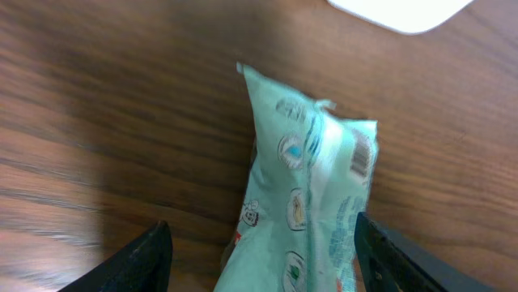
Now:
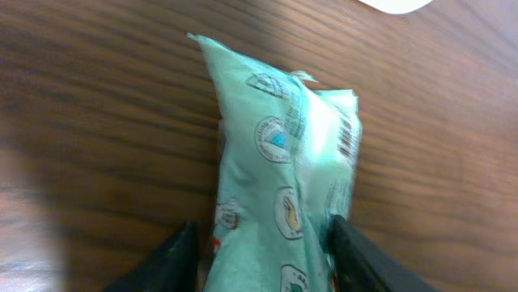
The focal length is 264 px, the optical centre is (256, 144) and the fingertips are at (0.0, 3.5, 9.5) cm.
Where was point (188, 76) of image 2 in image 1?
[238, 96]
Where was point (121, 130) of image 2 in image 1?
[184, 140]
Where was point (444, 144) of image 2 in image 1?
[465, 155]
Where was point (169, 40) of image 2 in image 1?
[222, 67]
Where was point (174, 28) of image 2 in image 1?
[226, 57]
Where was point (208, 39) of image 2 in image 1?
[251, 69]
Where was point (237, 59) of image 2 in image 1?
[271, 88]
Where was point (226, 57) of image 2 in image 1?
[262, 86]
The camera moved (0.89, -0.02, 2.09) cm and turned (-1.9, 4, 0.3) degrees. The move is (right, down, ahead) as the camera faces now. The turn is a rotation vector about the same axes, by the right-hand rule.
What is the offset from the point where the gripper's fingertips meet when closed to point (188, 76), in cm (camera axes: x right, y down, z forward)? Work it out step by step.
Match in image 1: (238, 96)
Lens distortion: small
Without the rotation = (238, 96) rotated by (1.9, -4, -0.3) degrees = (219, 87)
Parallax in x = 219 - 188 = 31 px
Pixels from centre = 219 - 256 = -37 px
Depth = (focal length * move right - pixels from centre * move ahead) / parallax = (264 * 0.89 - (-37) * 2.09) / 31 = (234.96 - (-77.33)) / 31 = 312.29 / 31 = 10.1 cm
Right of the camera = (x - centre x) * depth / focal length = (188 - 256) * 10.1 / 264 = -2.6 cm
Down from the camera = (y - centre y) * depth / focal length = (76 - 144) * 10.1 / 264 = -2.6 cm
From the fingertips = (right, down, depth) - fingertips = (-2.6, -2.6, 10.1) - (0.0, 3.5, 9.5) = (-2.6, -6.1, 0.6) cm
Is that point where the fingertips would close? no
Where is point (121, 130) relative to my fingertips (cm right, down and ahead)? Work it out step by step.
Match in image 1: (184, 140)
Lens distortion: small
Without the rotation = (184, 140) rotated by (1.9, -4, -0.3) degrees = (164, 131)
Parallax in x = 164 - 121 = 43 px
Pixels from centre = 164 - 256 = -92 px
Depth = (focal length * move right - pixels from centre * move ahead) / parallax = (264 * 0.89 - (-92) * 2.09) / 43 = (234.96 - (-192.28)) / 43 = 427.24 / 43 = 9.9 cm
Right of the camera = (x - centre x) * depth / focal length = (121 - 256) * 9.9 / 264 = -5.1 cm
Down from the camera = (y - centre y) * depth / focal length = (130 - 144) * 9.9 / 264 = -0.5 cm
From the fingertips = (right, down, depth) - fingertips = (-5.1, -0.5, 9.9) - (0.0, 3.5, 9.5) = (-5.1, -4.0, 0.4) cm
Is that point where the fingertips would close? no
